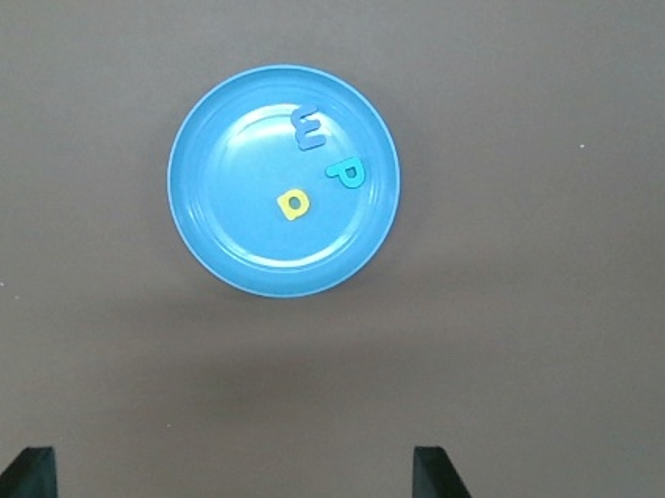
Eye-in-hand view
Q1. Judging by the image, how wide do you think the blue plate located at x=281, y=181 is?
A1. 19.7 cm

